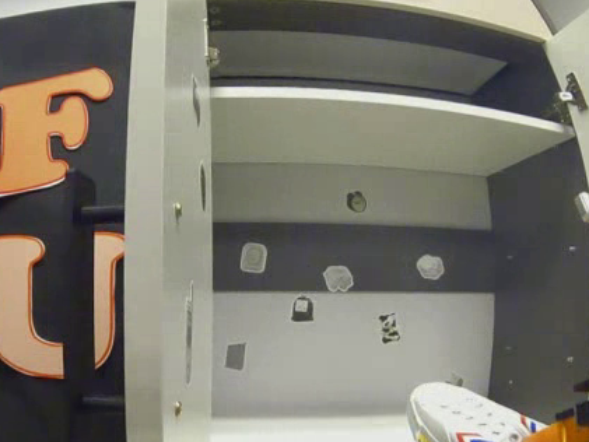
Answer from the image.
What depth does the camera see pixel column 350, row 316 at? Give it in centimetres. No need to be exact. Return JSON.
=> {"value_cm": 72}
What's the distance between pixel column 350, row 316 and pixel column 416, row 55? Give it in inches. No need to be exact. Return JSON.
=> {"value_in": 20}
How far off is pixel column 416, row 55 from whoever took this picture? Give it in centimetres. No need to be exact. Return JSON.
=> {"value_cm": 70}
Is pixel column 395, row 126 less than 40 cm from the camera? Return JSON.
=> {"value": false}
